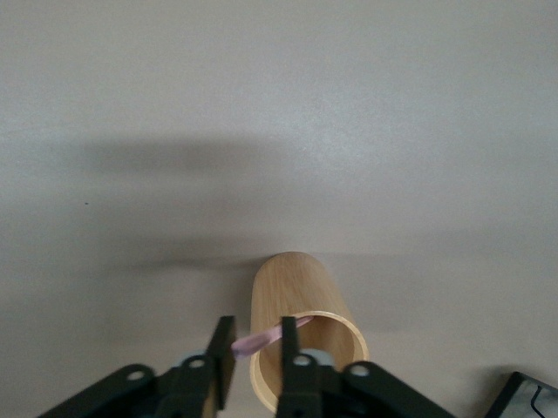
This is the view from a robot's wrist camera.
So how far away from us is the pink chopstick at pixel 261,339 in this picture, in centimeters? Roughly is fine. 18
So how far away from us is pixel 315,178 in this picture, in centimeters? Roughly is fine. 32
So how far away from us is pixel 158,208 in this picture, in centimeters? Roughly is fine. 32
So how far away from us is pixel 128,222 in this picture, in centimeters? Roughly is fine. 32
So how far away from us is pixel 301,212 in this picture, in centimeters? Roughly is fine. 32
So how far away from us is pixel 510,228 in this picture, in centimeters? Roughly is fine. 34
